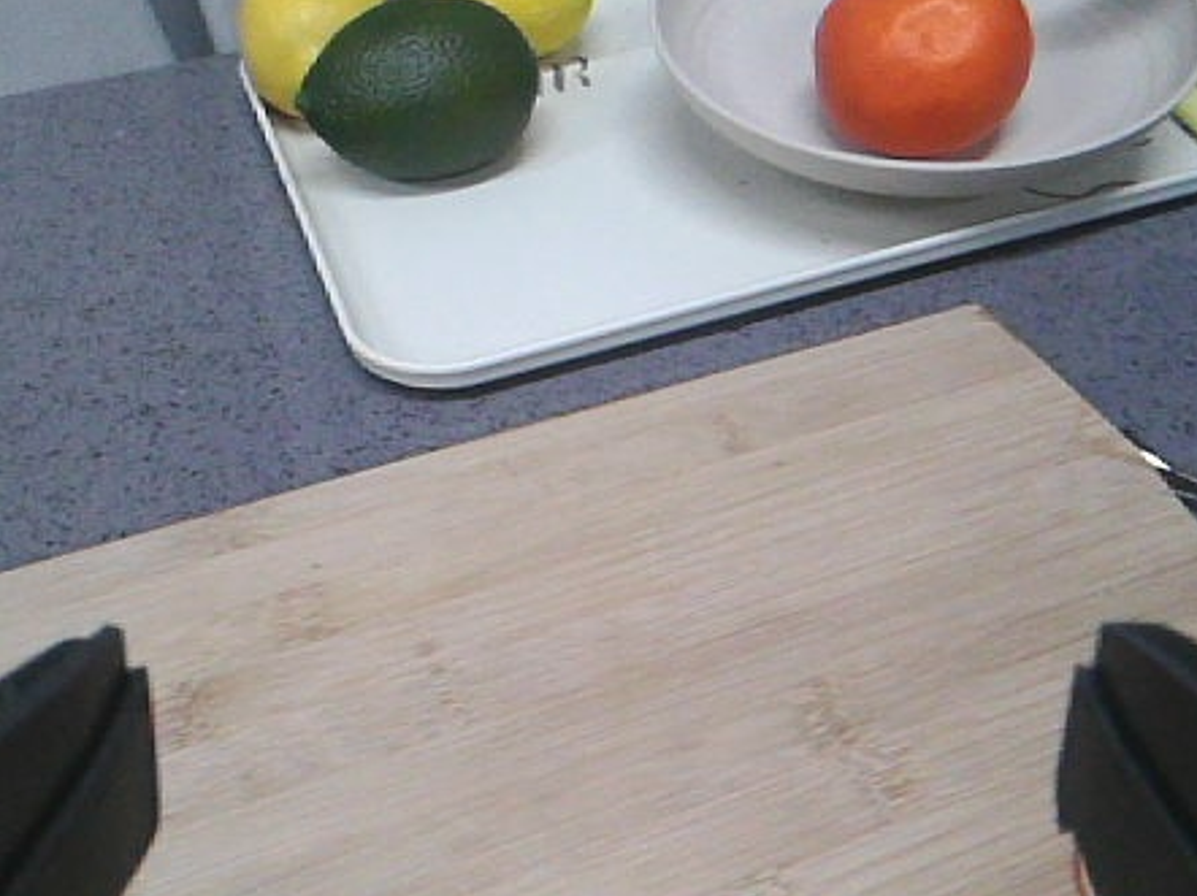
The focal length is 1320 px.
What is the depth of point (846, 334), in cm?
42.5
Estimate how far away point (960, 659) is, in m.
0.305
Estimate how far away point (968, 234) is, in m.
0.442
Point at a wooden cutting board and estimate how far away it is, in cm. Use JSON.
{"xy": [607, 743], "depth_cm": 29.1}
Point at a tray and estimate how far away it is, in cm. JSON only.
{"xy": [624, 228], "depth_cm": 47.3}
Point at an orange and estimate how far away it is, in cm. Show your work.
Position in the image: (924, 44)
Opposite edges: (816, 54), (1033, 54)
Apparent span = 1033 - 816 = 217 px
Actual span ≈ 7.1 cm
Distance = focal length · actual span / apparent span = 1320 · 7.1 / 217 = 43.2 cm
